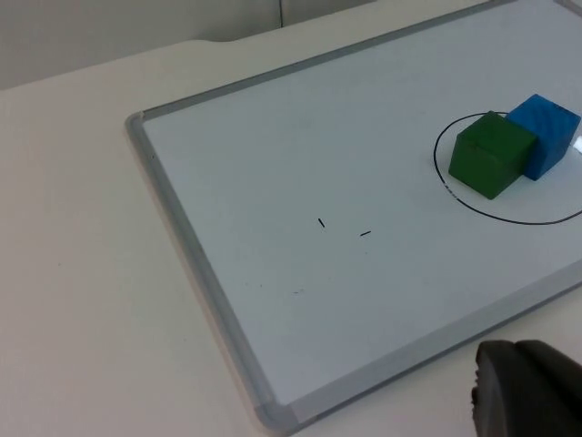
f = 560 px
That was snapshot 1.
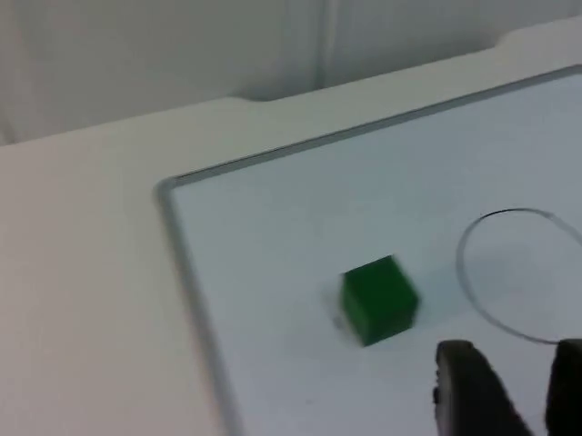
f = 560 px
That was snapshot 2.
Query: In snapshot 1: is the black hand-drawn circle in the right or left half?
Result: right
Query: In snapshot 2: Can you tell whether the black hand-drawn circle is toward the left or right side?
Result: right
